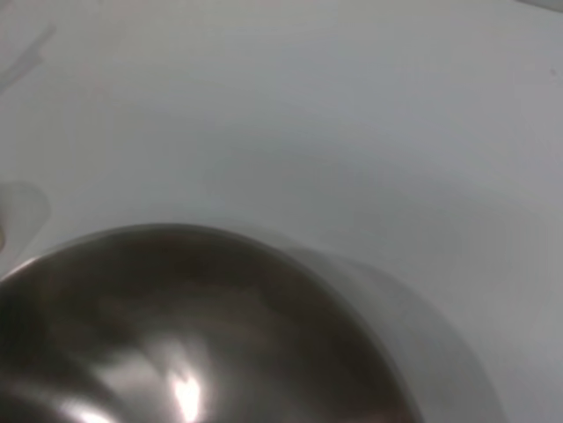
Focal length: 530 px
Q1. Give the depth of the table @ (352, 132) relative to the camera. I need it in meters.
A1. Roughly 0.345 m

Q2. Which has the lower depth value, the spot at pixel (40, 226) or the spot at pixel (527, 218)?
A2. The spot at pixel (527, 218)

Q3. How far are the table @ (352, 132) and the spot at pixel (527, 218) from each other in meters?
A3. Roughly 0.116 m

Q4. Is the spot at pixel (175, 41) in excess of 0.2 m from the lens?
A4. Yes

